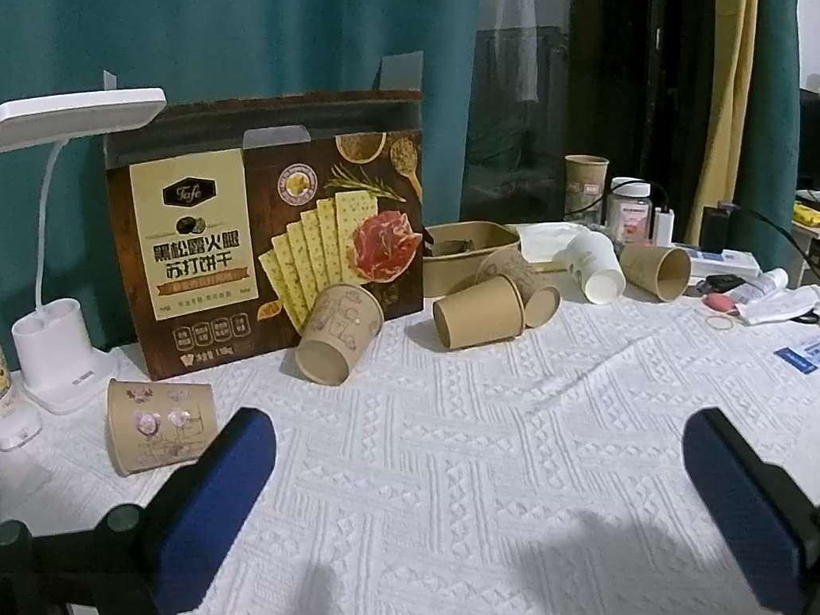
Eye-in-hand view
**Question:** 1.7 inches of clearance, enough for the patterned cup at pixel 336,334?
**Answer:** No

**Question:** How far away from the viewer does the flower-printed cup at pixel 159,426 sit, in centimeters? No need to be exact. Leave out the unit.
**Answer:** 29

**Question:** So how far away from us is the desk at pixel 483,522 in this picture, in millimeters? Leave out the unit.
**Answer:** 303

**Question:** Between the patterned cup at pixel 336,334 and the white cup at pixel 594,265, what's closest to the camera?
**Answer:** patterned cup

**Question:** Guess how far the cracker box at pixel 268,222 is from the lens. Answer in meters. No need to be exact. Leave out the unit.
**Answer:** 0.45

